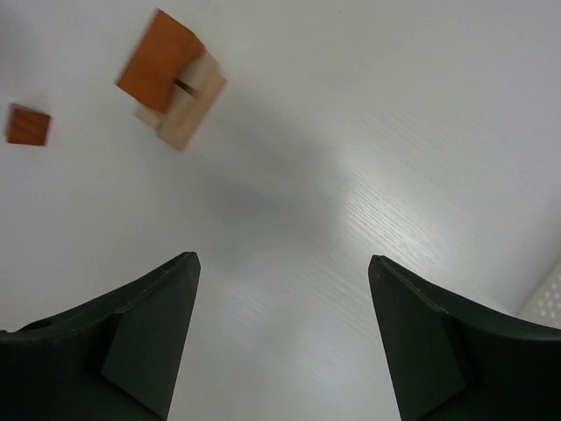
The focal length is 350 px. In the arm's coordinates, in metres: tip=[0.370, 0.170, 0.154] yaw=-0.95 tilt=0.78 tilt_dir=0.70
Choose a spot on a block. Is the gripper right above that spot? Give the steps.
Block: at (168, 46)
Going straight down, the gripper lands at: (295, 224)
Gap right in the image: about -0.083 m
Gap up in the image: about 0.130 m
Image right, in the arm's axes = (cos(yaw), sin(yaw)) = (cos(-0.95), sin(-0.95)) = (0.582, -0.813)
Image up, in the arm's axes = (-sin(yaw), cos(yaw)) = (0.813, 0.582)
Move = gap right * image right + gap up * image up = -0.083 * (0.582, -0.813) + 0.130 * (0.813, 0.582) = (0.057, 0.143) m
Goal = tip + move = (0.370, 0.170) + (0.057, 0.143) = (0.427, 0.313) m
Distance to move = sqrt(0.057^2 + 0.143^2) = 0.154 m
Lined up (within 0.02 m)? 0.154 >= 0.02, so no
